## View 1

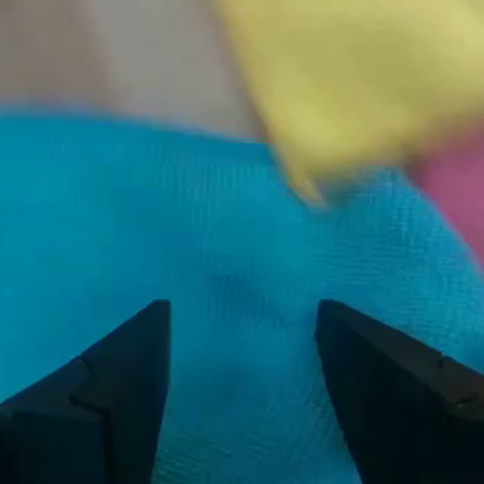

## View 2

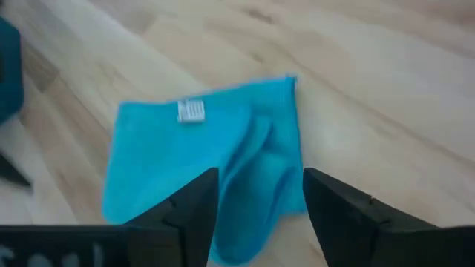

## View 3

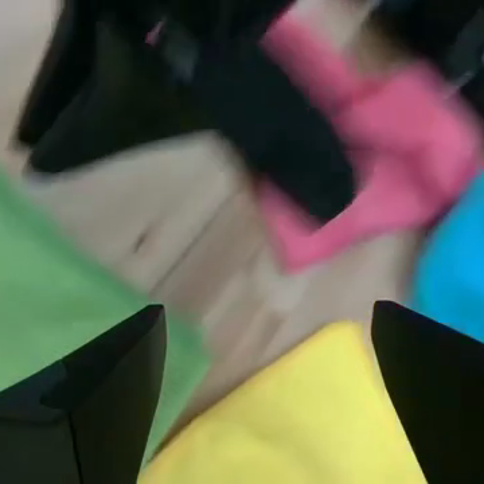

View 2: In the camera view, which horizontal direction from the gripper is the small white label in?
left

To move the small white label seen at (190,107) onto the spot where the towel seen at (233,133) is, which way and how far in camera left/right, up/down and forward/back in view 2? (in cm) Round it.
right: 3; down: 2; back: 2

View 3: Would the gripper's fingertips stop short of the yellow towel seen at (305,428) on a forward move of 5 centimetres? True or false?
true

